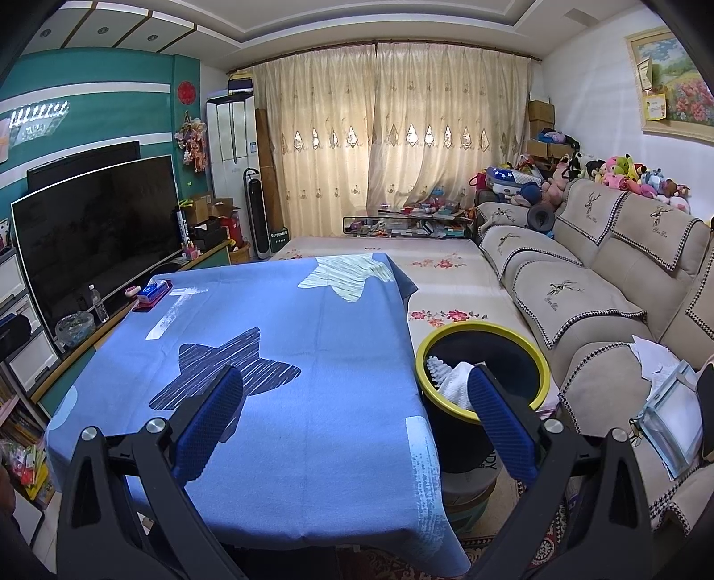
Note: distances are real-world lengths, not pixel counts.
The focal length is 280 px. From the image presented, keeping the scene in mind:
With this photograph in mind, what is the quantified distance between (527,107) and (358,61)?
185.4 cm

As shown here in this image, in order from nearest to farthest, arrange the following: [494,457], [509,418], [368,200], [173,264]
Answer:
[509,418]
[494,457]
[173,264]
[368,200]

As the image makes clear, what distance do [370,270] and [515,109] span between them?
2893 millimetres

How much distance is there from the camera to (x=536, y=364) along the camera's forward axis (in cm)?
38.8

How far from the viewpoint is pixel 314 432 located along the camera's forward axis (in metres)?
0.267

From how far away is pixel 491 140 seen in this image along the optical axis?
7.565ft

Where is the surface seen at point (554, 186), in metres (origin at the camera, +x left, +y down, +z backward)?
(-1.682, -0.890, -1.740)

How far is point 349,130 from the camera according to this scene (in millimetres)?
2577

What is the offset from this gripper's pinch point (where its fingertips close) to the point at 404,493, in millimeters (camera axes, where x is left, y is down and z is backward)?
(-45, 148, -70)

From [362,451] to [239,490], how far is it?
132 mm

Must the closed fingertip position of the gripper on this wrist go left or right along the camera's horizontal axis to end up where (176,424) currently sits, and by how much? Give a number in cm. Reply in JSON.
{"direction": "left", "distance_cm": 5.7}

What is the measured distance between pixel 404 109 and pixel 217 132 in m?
1.917

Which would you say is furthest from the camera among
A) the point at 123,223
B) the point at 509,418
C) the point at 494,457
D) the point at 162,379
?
the point at 123,223

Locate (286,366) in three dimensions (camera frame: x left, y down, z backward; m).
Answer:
(0.093, 0.102, -0.358)

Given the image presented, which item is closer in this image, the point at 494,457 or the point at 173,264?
the point at 494,457

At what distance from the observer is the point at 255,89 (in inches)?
91.83

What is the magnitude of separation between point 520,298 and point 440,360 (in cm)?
103.1

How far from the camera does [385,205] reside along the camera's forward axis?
2.910 metres

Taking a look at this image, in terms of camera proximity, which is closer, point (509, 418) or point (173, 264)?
point (509, 418)

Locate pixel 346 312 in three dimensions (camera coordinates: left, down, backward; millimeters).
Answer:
(15, 36, -475)

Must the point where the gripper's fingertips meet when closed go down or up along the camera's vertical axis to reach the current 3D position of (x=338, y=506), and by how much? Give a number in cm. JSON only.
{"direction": "down", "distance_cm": 15.6}

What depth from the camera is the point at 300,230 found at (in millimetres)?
3131

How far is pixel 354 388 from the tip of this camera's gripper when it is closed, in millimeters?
211

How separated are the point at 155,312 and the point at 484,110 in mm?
3114

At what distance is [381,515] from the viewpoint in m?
0.181

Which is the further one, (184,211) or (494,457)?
(184,211)

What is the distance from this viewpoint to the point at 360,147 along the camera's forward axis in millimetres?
2657
